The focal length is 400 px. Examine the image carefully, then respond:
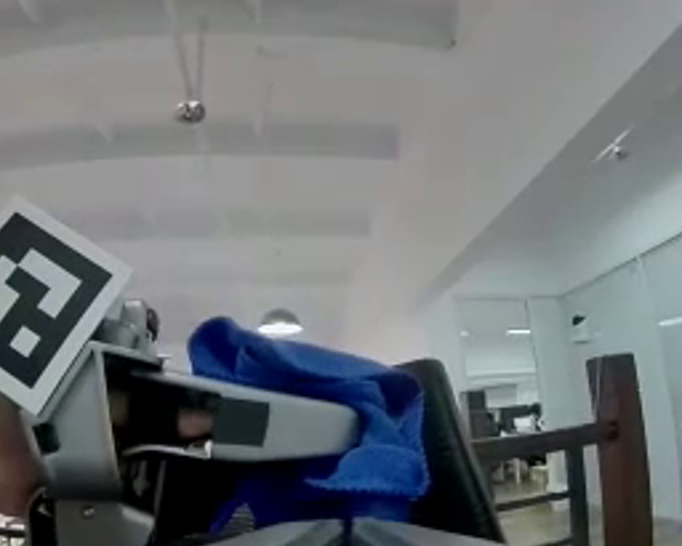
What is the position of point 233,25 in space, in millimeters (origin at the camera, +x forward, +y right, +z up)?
(2516, -724, 1685)

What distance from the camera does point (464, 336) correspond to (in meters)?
3.987

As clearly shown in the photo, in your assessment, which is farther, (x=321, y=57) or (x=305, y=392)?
(x=321, y=57)

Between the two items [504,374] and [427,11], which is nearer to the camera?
[427,11]

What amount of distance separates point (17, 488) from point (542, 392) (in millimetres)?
4390

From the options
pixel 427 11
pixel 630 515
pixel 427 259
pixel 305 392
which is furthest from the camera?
pixel 427 259

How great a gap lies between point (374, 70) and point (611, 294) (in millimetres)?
2971

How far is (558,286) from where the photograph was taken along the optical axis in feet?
13.571

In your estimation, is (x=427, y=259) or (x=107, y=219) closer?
(x=427, y=259)

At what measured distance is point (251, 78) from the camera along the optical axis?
3022mm

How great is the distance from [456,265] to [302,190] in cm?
204.8

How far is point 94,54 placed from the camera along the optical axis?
261.6 centimetres

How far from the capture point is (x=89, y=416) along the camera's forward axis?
125 millimetres

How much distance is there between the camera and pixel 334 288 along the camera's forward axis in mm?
5808

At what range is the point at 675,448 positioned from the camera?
8.344 feet

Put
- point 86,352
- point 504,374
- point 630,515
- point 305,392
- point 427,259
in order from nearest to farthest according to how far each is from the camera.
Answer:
point 86,352, point 305,392, point 630,515, point 427,259, point 504,374

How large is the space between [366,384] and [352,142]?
380.6cm

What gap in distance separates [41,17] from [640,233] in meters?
4.934

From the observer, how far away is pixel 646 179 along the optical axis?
298.2 cm

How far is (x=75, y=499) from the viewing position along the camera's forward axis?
0.403 ft

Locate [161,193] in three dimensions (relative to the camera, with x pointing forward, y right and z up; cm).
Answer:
(404.9, -187.7, 86.5)

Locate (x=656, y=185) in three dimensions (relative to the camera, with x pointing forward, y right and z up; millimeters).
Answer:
(2886, 2647, 815)

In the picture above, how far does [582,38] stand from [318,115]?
93.33 inches
